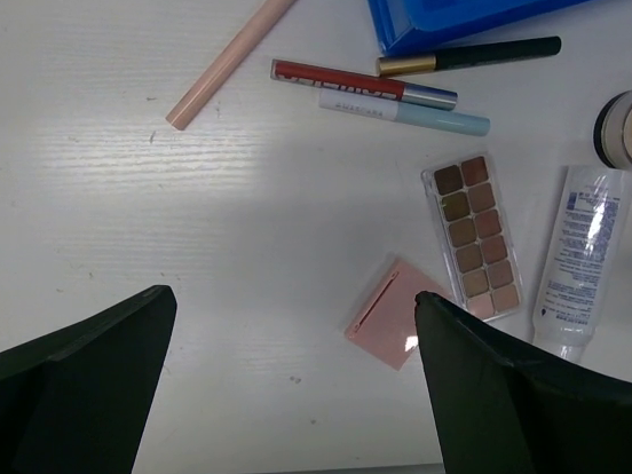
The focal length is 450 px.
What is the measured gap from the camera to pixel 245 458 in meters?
0.359

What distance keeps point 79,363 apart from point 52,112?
27.5cm

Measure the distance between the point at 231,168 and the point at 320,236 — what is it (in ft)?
0.264

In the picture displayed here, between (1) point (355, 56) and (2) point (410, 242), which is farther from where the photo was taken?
(2) point (410, 242)

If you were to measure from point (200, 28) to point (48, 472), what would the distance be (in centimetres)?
29.3

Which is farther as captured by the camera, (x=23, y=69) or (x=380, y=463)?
(x=380, y=463)

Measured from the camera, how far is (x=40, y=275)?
32.1 cm

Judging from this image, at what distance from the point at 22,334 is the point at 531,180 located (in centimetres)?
40.0

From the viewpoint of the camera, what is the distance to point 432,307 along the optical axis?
131mm

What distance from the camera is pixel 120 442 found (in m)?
0.110

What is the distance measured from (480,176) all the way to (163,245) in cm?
23.9

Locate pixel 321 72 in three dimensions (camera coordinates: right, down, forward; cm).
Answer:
(0.4, -11.2, 30.9)

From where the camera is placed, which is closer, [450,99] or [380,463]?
[450,99]

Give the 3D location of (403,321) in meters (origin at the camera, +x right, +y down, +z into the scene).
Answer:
(0.067, 0.065, 0.345)

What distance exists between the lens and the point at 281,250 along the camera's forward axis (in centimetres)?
33.4

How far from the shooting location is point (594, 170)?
0.311 meters

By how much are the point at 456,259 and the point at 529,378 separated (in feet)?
0.916

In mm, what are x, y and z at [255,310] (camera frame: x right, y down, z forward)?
(-45, 56, 340)

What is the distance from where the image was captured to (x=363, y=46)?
1.040 feet

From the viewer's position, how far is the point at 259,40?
0.310 metres

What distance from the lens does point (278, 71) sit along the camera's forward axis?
0.308 m
